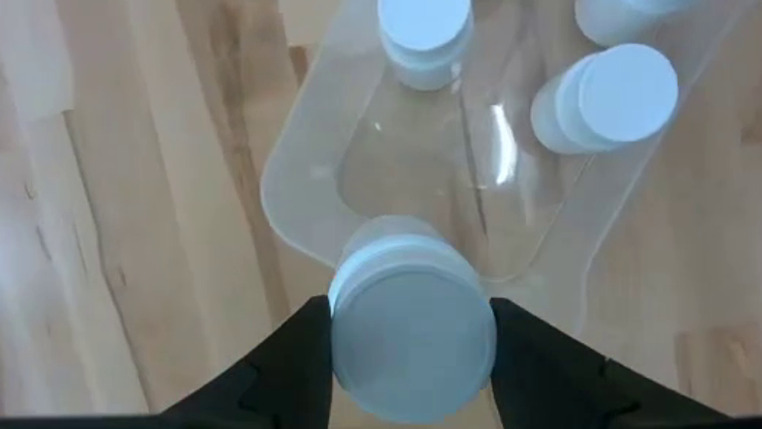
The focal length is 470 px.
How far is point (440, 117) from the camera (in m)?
0.26
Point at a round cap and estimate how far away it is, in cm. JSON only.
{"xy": [630, 91], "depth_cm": 17.3}
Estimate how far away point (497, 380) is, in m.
0.10
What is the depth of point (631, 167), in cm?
24.6
